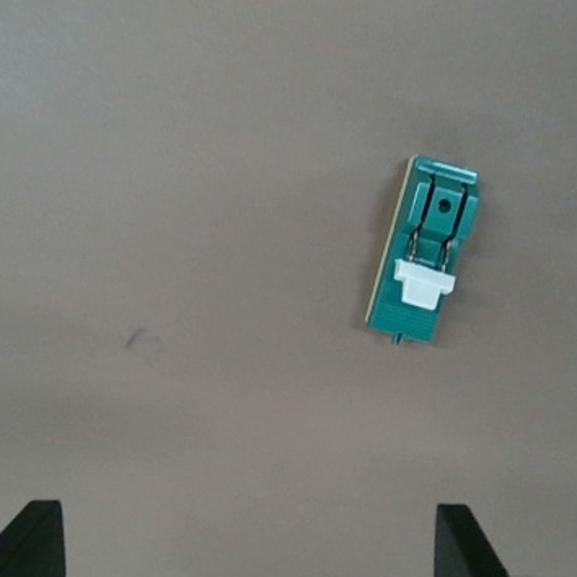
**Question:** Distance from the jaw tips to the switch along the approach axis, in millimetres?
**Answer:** 260

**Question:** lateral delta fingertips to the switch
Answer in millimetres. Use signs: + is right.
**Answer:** 102

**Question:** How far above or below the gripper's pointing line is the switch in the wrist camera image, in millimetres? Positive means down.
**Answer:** -72

